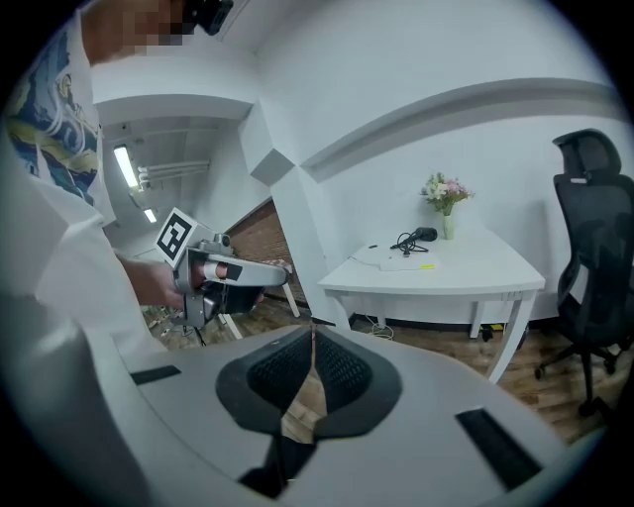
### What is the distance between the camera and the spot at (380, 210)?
About 97.3 cm.

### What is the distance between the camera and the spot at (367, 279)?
About 57.1 cm.

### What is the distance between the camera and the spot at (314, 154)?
About 97.0 cm.

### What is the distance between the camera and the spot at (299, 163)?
About 107.1 cm.

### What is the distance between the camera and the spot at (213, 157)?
About 223.0 cm.

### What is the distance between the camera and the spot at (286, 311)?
About 202.0 cm.

